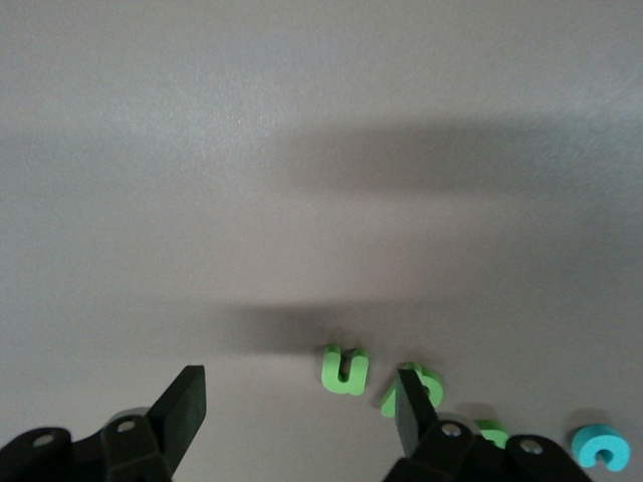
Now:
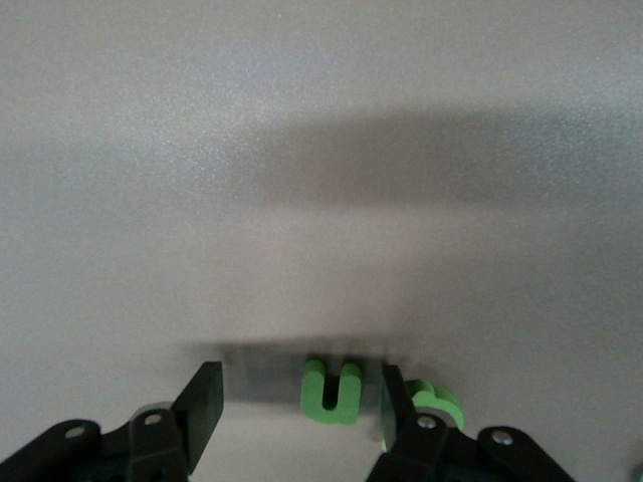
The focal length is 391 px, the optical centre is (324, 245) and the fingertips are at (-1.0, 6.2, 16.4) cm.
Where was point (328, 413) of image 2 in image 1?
[341, 384]
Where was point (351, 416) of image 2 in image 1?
[359, 387]
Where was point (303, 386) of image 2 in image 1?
[324, 363]
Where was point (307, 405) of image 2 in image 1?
[326, 378]
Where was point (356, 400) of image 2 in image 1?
[363, 374]
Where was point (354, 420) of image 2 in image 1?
[361, 390]
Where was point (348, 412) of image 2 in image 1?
[357, 384]
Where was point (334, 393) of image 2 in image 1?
[347, 368]
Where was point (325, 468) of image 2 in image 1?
[336, 427]
